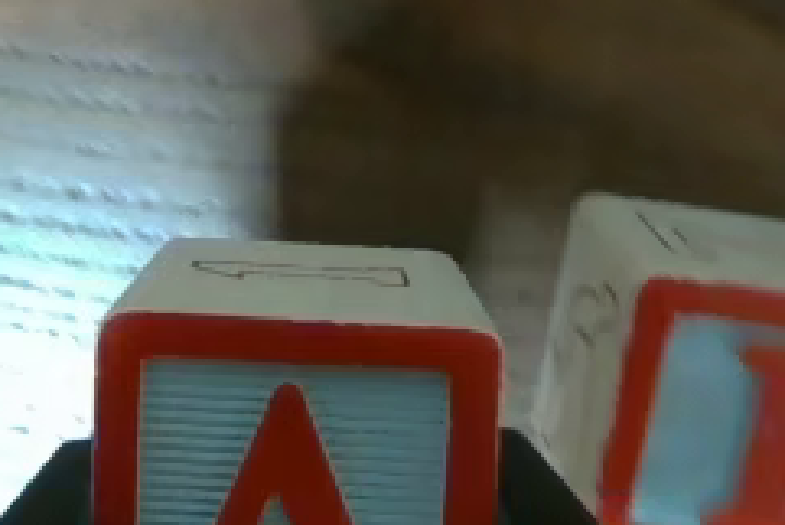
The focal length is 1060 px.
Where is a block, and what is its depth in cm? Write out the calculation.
Position in the image: (294, 353)
Edge pixels: (95, 465), (492, 486)
Span in the image = sqrt((492 - 95)^2 + (486 - 465)^2) = 398 px
Actual span: about 3.0 cm
Depth = focal length * actual span / span in the image = 1060 * 3.0 / 398 = 8.0 cm
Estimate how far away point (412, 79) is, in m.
0.125
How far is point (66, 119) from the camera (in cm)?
12.9
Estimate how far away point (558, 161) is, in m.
0.125
